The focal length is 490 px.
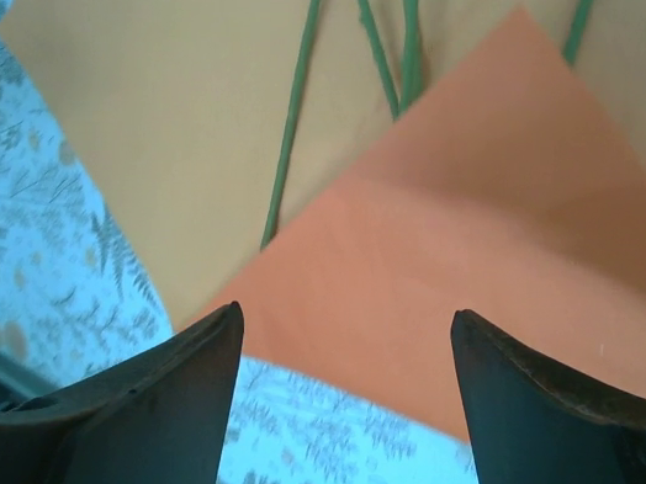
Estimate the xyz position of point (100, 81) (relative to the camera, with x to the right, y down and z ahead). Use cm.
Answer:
(-15.2, -11.0, 34.3)

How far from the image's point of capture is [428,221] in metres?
0.228

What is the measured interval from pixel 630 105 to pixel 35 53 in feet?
1.319

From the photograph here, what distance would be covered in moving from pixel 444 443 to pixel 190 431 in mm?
176

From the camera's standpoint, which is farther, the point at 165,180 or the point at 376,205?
the point at 165,180

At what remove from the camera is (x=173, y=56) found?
11.87 inches

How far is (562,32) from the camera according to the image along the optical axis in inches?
7.31

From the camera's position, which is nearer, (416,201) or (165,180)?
(416,201)

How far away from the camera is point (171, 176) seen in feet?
1.044

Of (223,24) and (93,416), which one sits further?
(223,24)

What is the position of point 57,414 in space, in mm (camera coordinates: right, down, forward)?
(-36, 24, 67)

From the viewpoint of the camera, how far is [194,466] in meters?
0.106

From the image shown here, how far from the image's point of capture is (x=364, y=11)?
227 millimetres

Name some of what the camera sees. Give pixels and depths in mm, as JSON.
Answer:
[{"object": "stems", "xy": [294, 125], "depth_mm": 259}]

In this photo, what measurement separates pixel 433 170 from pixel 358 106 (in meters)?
0.050

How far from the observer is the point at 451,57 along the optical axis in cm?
21.1

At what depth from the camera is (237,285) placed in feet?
0.987

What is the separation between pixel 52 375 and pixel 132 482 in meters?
0.433
